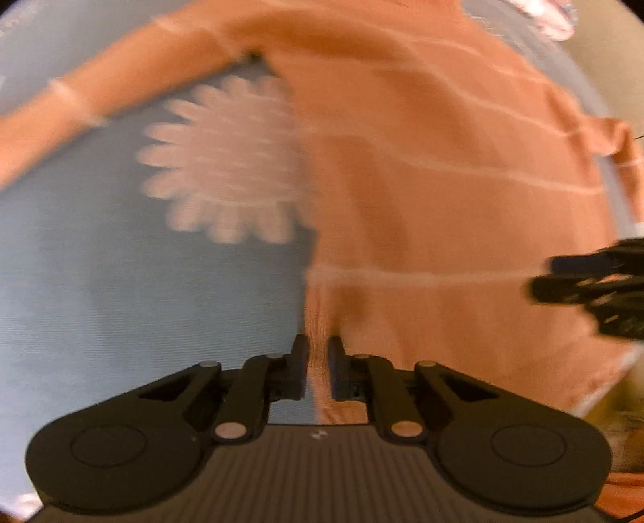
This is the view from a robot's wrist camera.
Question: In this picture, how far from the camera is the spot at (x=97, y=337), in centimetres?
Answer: 13.1

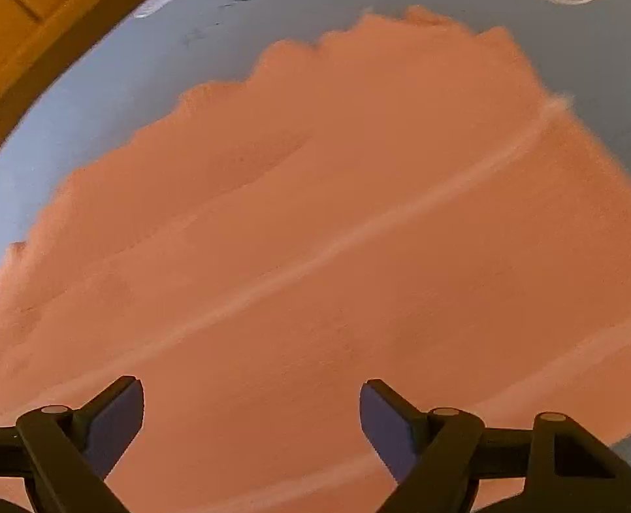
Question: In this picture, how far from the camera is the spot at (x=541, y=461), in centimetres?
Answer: 7.2

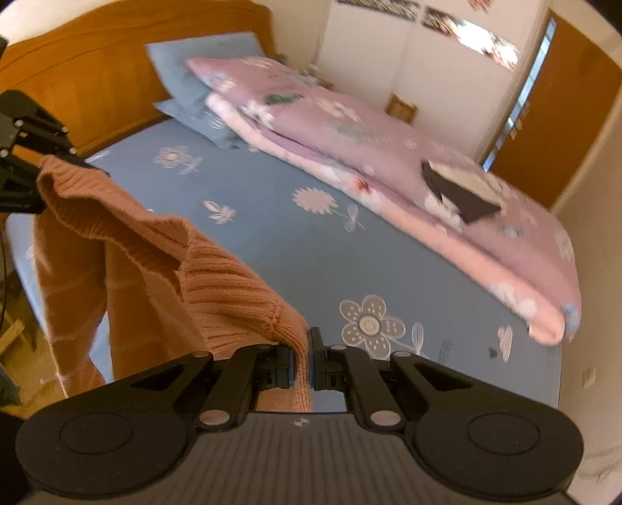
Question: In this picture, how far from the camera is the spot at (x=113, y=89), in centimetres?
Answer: 82.6

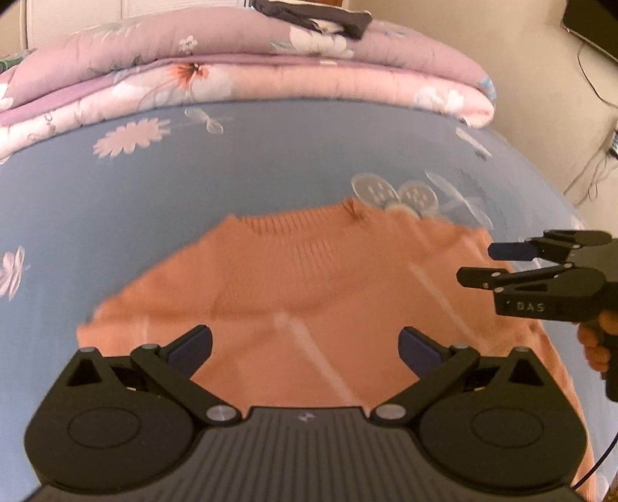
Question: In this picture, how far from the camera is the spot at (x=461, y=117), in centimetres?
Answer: 70.6

